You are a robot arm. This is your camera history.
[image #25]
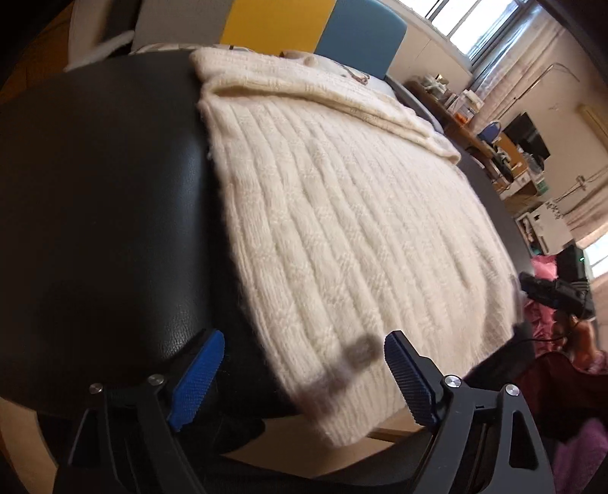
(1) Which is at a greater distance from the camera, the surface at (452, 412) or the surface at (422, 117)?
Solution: The surface at (422, 117).
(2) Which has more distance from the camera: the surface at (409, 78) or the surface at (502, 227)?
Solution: The surface at (409, 78).
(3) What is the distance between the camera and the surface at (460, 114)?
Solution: About 992 mm.
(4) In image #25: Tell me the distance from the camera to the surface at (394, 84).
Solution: About 785 mm.
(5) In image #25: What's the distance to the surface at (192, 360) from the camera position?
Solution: About 80 mm.
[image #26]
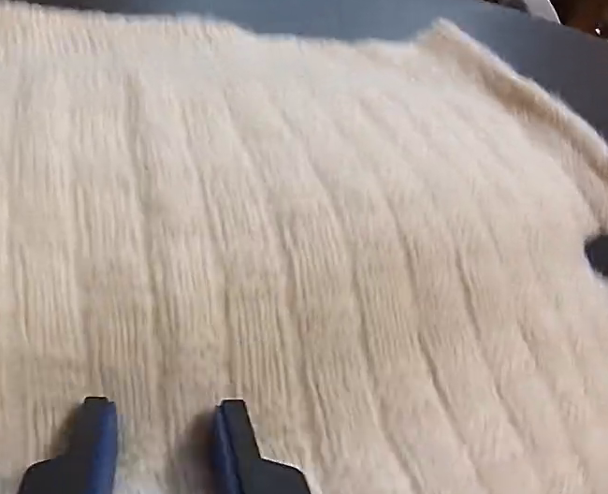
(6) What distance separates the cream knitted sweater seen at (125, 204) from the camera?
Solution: About 156 mm.
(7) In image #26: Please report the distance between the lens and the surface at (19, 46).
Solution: About 208 mm.
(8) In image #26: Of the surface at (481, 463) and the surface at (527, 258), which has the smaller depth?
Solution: The surface at (481, 463).
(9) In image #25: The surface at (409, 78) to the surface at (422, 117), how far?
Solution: About 742 mm.
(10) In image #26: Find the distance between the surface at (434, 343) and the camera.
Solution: About 154 mm.
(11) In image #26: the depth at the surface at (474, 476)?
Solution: About 129 mm.
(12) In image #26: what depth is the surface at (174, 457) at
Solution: About 116 mm.
